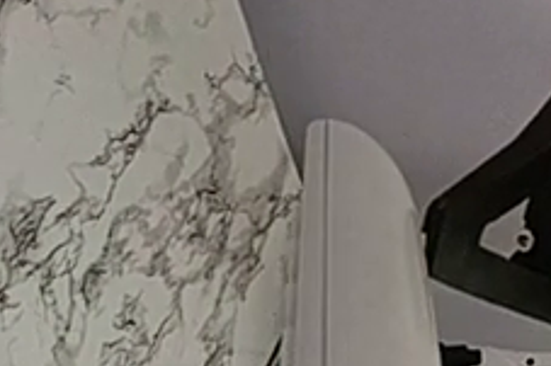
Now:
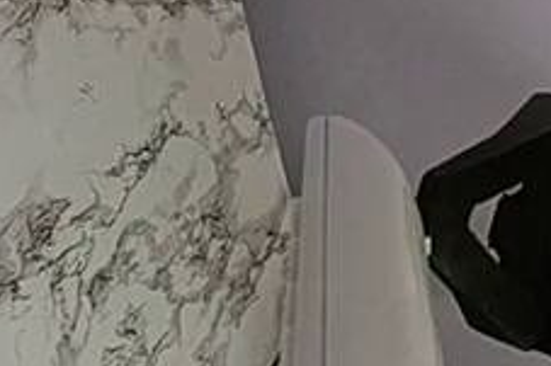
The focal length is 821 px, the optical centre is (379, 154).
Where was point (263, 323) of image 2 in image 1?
[269, 292]
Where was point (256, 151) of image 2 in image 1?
[251, 116]
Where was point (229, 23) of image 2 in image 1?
out of view
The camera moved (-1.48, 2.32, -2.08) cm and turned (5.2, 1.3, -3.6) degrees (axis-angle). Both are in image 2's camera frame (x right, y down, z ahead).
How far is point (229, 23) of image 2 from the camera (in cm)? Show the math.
In image 1: out of view, so can't triangulate
Depth ≈ 64.7 cm
